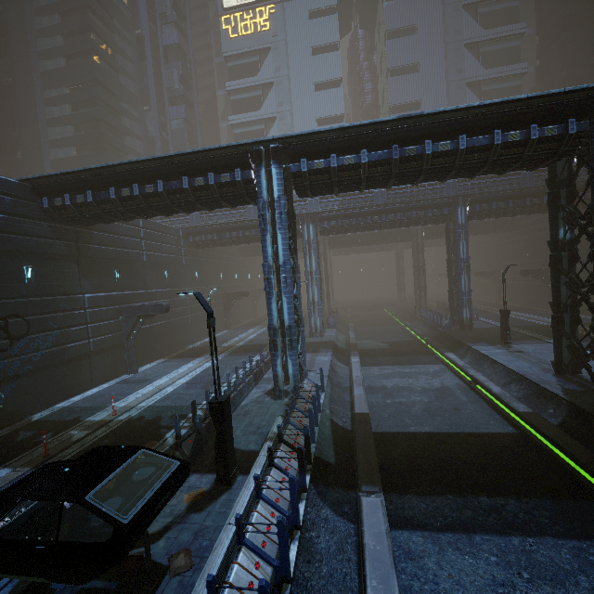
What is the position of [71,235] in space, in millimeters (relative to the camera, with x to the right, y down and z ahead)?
(-13546, -3715, 17875)

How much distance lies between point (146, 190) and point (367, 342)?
23.7 metres

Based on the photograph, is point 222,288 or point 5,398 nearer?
point 5,398

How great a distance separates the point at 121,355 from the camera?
21328mm

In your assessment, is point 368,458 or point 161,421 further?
point 161,421

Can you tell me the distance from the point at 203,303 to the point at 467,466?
34.0ft

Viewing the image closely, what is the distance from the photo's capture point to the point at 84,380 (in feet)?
60.0

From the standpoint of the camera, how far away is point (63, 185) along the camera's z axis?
15305mm

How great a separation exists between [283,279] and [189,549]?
9.98m

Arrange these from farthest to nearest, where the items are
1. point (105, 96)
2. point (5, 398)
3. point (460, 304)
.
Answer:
point (105, 96), point (460, 304), point (5, 398)

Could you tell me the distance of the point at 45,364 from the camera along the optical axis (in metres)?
15.8

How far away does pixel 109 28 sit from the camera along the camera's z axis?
142ft

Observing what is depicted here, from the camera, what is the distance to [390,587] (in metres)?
5.78

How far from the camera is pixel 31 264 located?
15641 mm

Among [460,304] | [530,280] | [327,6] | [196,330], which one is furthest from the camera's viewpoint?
[327,6]

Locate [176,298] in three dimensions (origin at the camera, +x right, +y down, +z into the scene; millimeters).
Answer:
(-11565, 134, 28578)

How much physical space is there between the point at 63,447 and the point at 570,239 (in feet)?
78.5

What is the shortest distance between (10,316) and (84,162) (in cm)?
3652

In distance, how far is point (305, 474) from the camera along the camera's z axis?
8.02 meters

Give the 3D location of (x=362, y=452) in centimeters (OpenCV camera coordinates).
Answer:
(227, 538, 1028)

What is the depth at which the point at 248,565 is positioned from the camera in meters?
5.44

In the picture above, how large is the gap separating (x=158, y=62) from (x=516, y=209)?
191 ft

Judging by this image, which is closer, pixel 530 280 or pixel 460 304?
pixel 460 304
